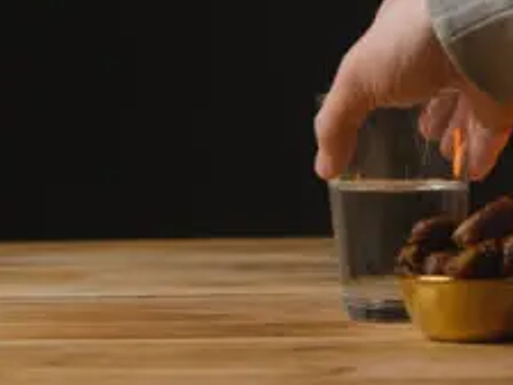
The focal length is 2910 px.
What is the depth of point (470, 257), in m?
1.644
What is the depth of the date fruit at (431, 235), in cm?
167.9
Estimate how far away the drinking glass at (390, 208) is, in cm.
173.3
